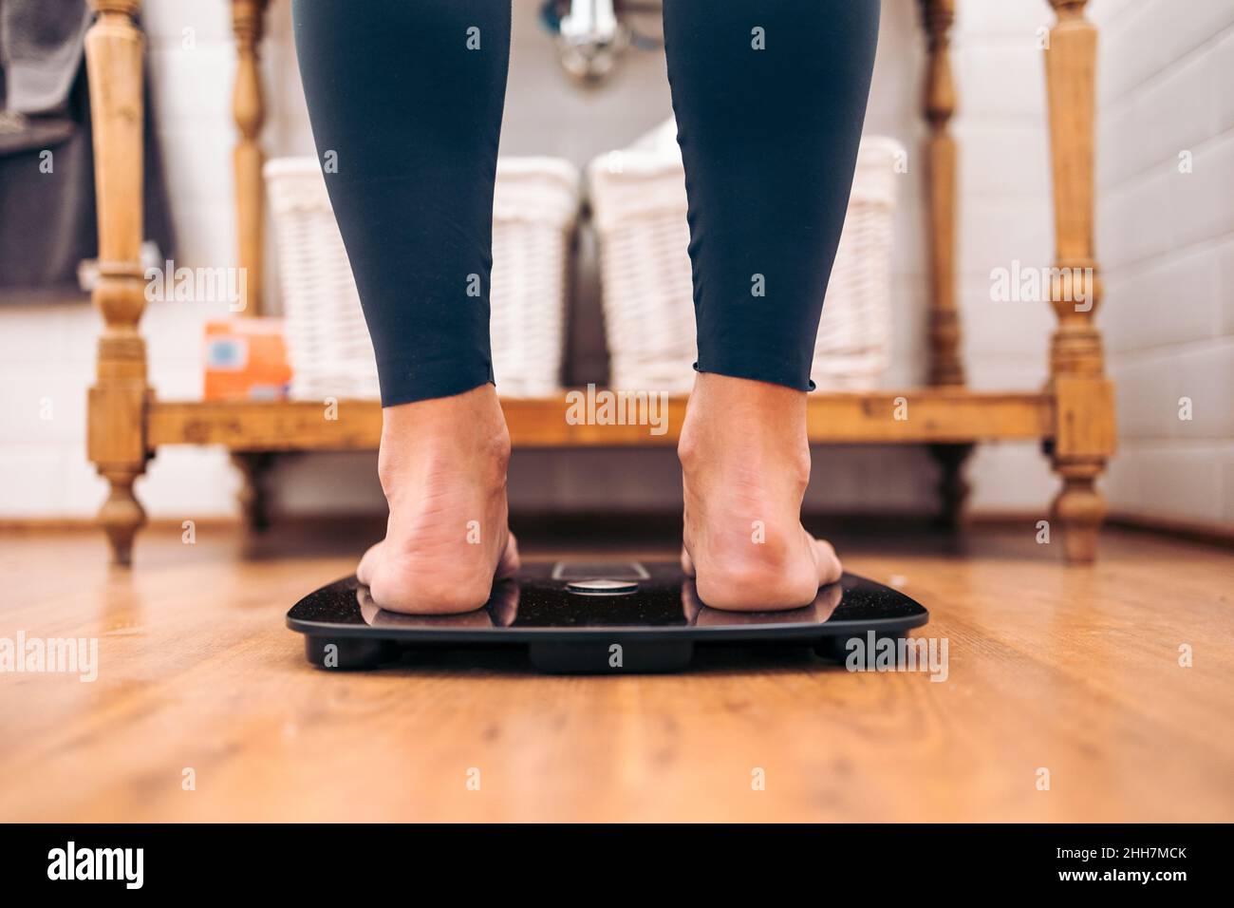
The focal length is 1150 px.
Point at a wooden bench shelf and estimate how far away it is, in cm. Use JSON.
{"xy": [559, 431], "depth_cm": 85.7}
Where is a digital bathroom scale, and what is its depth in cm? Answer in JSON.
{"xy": [593, 619], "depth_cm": 54.9}
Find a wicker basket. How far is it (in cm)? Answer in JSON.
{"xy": [513, 294], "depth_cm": 91.6}
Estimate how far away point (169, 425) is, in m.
0.87
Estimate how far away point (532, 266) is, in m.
0.92
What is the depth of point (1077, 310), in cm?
84.5
